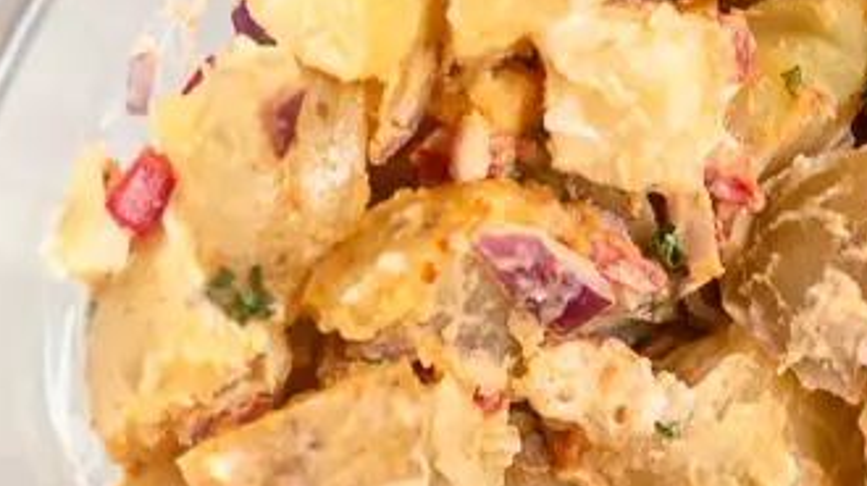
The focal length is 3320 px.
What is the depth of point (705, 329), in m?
0.419
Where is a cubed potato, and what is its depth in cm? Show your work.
Position in the image: (463, 287)
Edge pixels: (306, 295), (650, 264)
Apparent size = √((650 - 306)² + (295 - 264)²) = 345 px
Real size ≈ 4.2 cm
Depth = focal length · real size / apparent size = 3320 · 4.2 / 345 = 40.4 cm
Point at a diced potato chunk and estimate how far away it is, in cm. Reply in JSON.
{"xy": [700, 458], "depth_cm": 40.4}
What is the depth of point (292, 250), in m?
0.403
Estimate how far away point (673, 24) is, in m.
0.396
